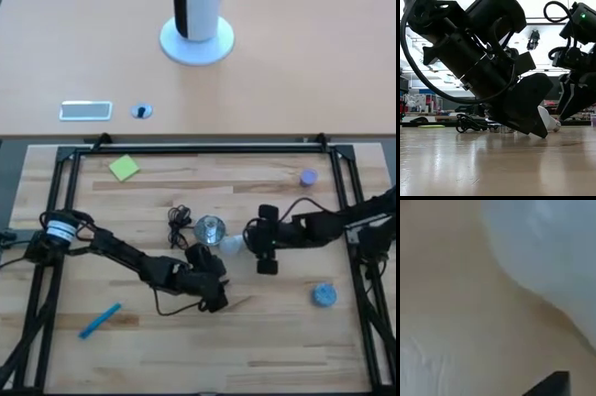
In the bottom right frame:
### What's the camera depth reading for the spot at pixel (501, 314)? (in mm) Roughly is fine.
150 mm

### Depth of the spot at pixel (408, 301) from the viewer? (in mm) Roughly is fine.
152 mm

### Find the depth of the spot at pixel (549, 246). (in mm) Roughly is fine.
109 mm

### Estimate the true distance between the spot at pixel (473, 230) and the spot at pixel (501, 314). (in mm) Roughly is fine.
33 mm

